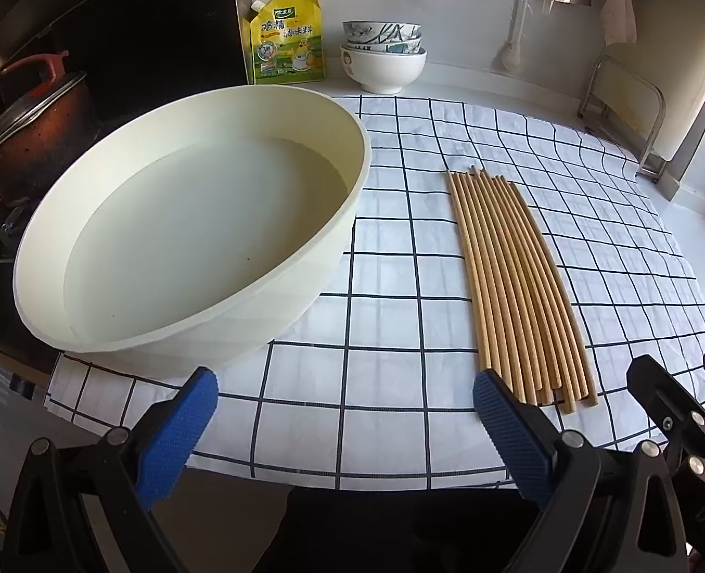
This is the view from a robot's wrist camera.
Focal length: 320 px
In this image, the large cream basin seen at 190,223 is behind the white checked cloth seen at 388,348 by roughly 3.2 centimeters.
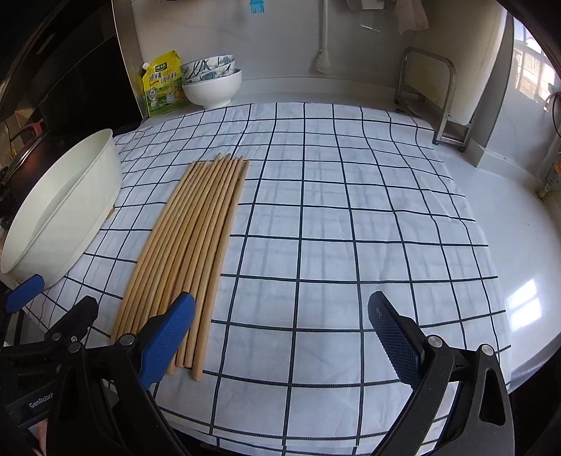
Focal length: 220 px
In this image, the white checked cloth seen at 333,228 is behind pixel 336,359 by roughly 6.5 centimeters.
